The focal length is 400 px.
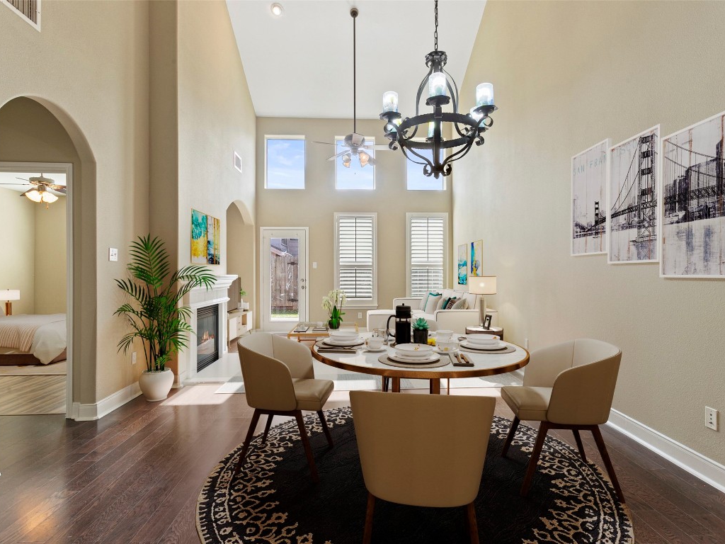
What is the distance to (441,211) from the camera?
8.36m

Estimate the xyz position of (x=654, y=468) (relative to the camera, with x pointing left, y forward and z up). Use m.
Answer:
(-1.81, 2.38, -1.22)

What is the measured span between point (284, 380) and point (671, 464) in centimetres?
248

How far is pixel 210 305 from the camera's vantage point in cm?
540

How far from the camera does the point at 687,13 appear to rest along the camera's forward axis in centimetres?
235

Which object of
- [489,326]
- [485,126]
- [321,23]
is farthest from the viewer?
[321,23]

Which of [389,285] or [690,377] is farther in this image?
[389,285]

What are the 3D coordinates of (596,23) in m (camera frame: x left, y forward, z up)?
(-1.96, 3.23, 2.08)

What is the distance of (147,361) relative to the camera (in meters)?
4.03

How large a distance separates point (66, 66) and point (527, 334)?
16.5 feet

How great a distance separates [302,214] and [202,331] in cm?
374

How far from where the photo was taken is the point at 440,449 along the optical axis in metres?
1.44

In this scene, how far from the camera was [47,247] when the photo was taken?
767cm

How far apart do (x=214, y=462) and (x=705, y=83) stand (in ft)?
12.4

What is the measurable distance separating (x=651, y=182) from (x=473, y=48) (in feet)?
17.6

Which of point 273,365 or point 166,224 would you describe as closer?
point 273,365

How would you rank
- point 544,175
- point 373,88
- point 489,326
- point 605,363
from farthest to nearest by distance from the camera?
point 373,88 > point 489,326 > point 544,175 > point 605,363

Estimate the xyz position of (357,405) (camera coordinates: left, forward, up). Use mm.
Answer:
(18, 1512, -511)

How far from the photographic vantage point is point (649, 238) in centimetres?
269

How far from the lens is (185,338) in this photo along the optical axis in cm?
414

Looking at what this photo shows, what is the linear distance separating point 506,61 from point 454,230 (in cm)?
348

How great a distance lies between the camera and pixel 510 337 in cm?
517

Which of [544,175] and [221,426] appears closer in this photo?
[221,426]
